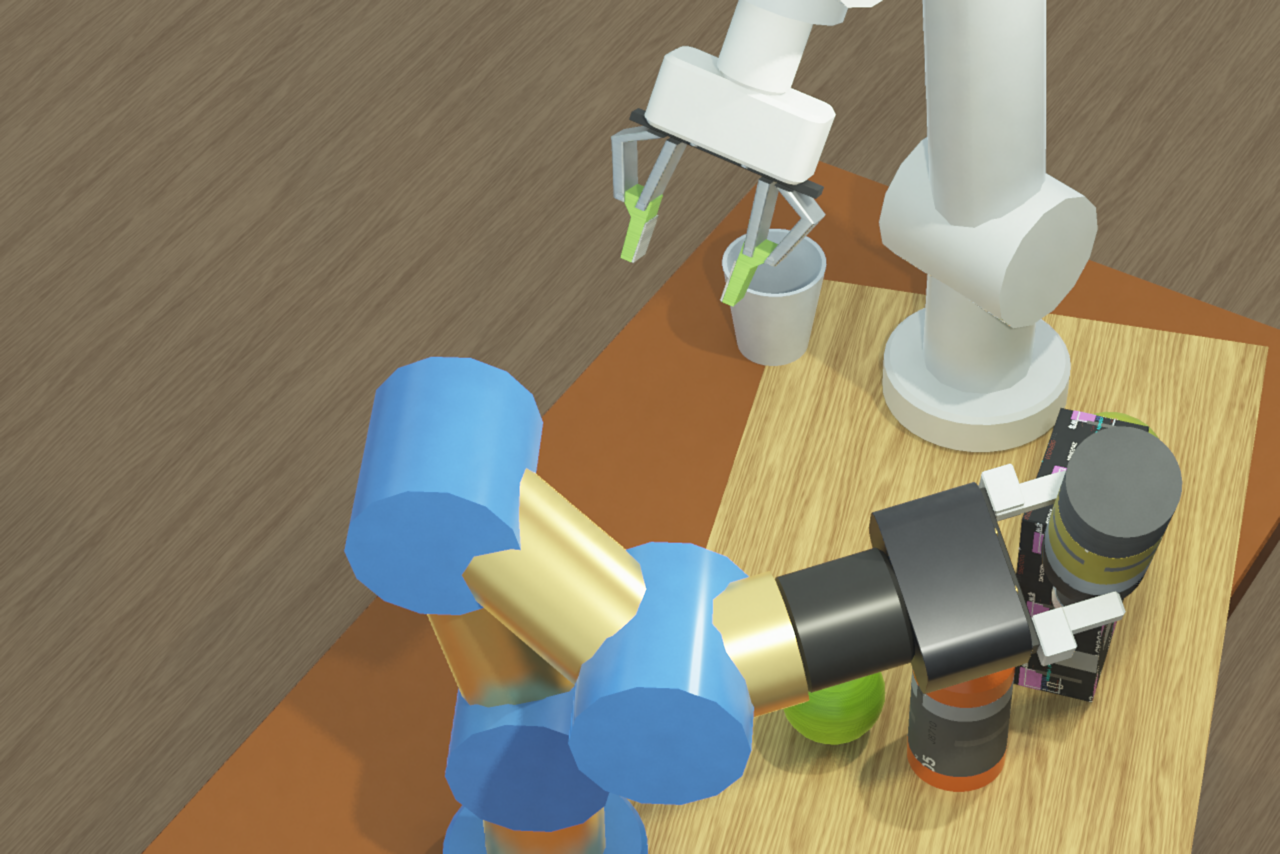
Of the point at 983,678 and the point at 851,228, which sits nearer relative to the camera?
the point at 983,678

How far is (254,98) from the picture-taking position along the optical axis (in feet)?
13.24

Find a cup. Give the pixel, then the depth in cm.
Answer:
(778,302), 222.9 cm

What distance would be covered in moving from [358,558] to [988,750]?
0.50 meters

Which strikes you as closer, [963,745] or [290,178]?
[963,745]

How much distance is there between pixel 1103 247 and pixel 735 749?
2247 millimetres

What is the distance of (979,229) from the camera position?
2099 mm

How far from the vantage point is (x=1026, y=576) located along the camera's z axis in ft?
6.50

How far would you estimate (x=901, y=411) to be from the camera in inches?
87.62

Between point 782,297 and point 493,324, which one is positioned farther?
point 493,324

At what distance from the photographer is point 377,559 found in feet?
5.49

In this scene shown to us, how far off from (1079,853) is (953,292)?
0.42m

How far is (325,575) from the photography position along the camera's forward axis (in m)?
3.41

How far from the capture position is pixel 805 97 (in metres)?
1.87

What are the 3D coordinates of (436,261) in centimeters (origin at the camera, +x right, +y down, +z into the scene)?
(-25.1, -20.4, 379.4)

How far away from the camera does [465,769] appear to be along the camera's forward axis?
1.79m

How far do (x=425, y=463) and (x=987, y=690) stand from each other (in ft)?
1.49

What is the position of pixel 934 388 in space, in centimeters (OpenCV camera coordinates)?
(21.2, -2.8, 221.5)
